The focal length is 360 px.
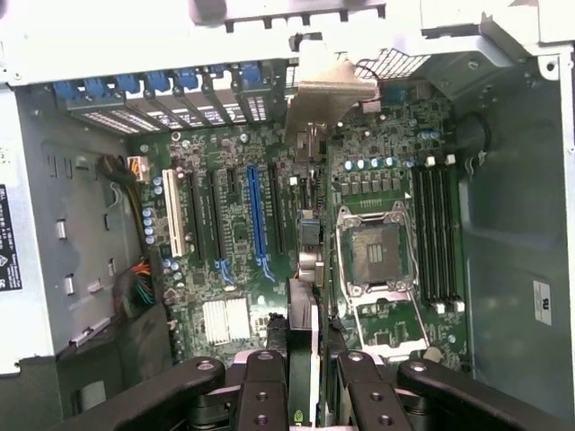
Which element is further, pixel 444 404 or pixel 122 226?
pixel 122 226

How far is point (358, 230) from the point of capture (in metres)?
0.359

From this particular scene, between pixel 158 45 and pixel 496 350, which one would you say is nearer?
pixel 158 45

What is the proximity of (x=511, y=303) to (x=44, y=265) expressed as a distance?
0.347 m

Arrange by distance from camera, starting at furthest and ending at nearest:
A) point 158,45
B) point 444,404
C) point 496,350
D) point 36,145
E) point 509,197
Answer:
point 496,350, point 509,197, point 36,145, point 158,45, point 444,404

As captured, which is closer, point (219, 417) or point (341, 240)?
point (219, 417)

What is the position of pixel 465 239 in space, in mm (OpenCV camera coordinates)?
(181, 20, 356)

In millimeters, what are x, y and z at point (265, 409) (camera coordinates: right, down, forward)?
(-5, 42, 78)

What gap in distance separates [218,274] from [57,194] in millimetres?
167

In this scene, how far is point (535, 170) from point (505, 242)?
0.245 feet

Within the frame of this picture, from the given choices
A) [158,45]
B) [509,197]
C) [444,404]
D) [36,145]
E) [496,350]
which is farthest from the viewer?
[496,350]

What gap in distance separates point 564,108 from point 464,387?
203 mm

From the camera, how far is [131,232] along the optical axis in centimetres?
34.3

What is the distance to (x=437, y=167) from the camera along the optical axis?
0.351 m

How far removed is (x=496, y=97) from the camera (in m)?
0.277

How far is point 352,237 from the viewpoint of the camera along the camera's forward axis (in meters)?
0.359

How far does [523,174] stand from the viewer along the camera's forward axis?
25.7 centimetres

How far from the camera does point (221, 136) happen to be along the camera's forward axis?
0.354 metres

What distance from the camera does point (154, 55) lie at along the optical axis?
20.0 centimetres

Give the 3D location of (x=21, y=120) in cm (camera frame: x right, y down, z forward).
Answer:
(-15.9, -5.9, 21.0)

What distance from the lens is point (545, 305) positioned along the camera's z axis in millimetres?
248

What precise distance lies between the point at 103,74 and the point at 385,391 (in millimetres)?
215

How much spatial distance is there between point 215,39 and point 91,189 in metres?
0.161
